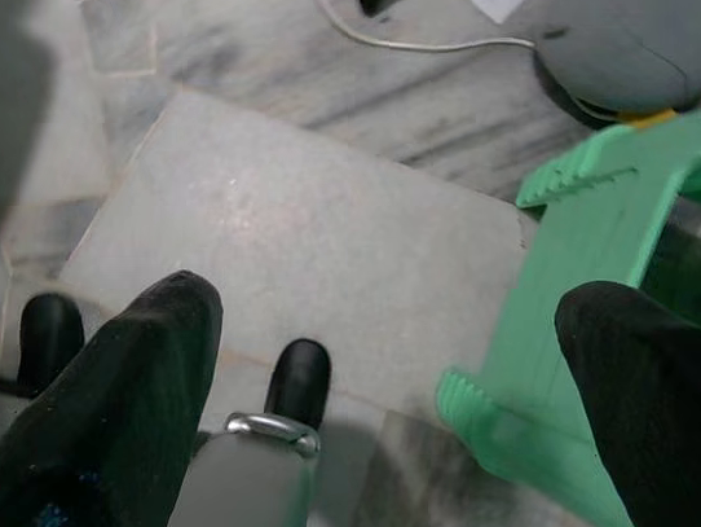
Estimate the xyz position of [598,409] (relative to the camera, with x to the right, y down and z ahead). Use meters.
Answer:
(0.042, 0.025, 0.090)

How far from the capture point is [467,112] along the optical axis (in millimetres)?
685

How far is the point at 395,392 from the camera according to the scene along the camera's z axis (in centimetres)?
65.2

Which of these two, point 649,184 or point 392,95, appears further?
point 392,95

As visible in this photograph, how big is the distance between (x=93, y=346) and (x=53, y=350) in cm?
63.3

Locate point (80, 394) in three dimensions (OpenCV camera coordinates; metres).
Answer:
(-0.032, 0.015, 0.061)

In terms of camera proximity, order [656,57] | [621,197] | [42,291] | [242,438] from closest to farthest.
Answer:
[242,438] → [621,197] → [656,57] → [42,291]

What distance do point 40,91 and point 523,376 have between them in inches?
26.38

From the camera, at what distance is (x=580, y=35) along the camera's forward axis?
0.579 meters

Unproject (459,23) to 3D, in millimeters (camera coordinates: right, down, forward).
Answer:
(144, -317, 691)

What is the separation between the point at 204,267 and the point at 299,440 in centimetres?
36.9

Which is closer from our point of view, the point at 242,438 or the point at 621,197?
the point at 242,438

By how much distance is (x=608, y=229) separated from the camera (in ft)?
1.510

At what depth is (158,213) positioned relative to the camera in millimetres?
659

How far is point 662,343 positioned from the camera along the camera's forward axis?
2.81 inches

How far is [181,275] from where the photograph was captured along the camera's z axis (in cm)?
10.2

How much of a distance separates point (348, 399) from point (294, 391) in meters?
0.075

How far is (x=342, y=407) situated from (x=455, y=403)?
5.90 inches

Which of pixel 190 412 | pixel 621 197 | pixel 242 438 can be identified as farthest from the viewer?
pixel 621 197

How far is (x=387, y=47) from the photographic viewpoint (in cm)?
68.5

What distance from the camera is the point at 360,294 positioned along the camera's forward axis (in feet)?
2.166

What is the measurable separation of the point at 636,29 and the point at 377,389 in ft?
1.620

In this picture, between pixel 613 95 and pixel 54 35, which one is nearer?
pixel 613 95
